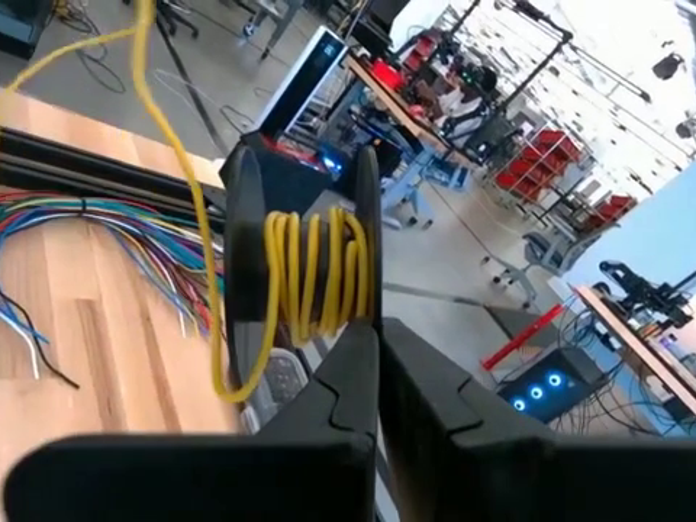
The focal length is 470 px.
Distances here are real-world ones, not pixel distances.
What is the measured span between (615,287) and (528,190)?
178.2 cm

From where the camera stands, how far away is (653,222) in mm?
3967

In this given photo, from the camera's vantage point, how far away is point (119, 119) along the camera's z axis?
2311 millimetres

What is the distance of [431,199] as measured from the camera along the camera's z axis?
494.7 centimetres

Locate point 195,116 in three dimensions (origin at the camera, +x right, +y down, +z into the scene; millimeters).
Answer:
(-903, -852, 2721)

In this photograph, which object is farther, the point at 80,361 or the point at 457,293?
the point at 457,293

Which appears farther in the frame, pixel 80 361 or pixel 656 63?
pixel 656 63

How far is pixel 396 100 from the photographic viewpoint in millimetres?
3137

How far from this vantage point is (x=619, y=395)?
2.81m

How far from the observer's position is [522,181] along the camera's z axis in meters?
4.80

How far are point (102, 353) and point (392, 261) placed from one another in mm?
2836

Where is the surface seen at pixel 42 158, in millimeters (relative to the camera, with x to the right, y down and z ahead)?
(-318, -107, 471)

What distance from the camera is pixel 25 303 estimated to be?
36.5cm

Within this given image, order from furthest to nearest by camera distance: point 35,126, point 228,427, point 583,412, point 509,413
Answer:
1. point 583,412
2. point 35,126
3. point 228,427
4. point 509,413

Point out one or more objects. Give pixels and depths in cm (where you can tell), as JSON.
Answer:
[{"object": "yellow cord", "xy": [311, 268]}, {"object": "free strand", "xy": [190, 173]}, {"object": "yellow coil", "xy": [328, 322], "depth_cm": 12.6}]

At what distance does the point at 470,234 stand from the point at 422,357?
4.99 metres

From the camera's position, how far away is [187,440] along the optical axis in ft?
0.11

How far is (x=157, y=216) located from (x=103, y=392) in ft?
0.74
